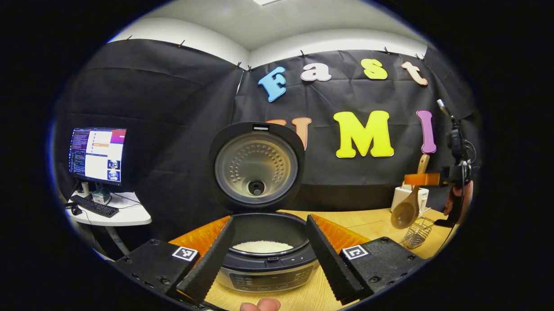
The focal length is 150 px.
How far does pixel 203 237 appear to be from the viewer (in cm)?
8.7

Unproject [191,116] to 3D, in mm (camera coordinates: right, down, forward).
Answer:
(-567, -304, 802)

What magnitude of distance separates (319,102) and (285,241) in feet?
2.666

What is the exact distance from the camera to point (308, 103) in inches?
32.06

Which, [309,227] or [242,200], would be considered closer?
[309,227]

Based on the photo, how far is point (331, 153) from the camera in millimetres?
722

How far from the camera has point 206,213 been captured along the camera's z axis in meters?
0.839

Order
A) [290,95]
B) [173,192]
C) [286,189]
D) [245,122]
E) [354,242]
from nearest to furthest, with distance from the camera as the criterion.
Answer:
[354,242] → [245,122] → [286,189] → [173,192] → [290,95]

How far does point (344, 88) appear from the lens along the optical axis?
2.321ft

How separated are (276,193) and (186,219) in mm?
821

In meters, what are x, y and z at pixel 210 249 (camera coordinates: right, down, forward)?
(-0.047, 0.075, 0.072)

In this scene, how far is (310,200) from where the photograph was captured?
74.5 centimetres

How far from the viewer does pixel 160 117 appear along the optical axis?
0.627 meters

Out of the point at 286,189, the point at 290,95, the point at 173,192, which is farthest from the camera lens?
the point at 290,95

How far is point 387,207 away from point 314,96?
2.876ft

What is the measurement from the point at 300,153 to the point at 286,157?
0.033 metres

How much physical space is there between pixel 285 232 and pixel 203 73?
3.918ft

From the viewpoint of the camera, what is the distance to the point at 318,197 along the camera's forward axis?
72.8 cm

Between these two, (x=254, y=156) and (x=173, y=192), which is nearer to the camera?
(x=254, y=156)

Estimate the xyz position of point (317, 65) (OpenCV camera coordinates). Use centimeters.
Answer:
(29.3, -73.4, 80.8)

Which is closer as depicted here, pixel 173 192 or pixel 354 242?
pixel 354 242

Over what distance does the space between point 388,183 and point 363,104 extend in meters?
0.499

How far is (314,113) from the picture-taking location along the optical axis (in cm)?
79.0
